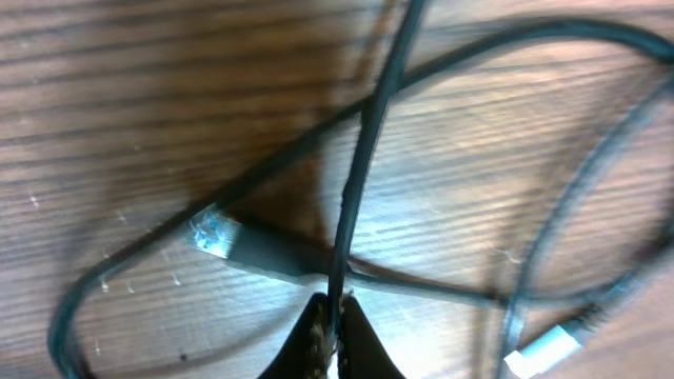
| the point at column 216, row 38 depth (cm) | 7.5 |
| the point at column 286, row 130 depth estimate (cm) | 8.7 |
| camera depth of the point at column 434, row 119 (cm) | 9.1 |
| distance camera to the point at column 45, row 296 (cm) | 9.8 |
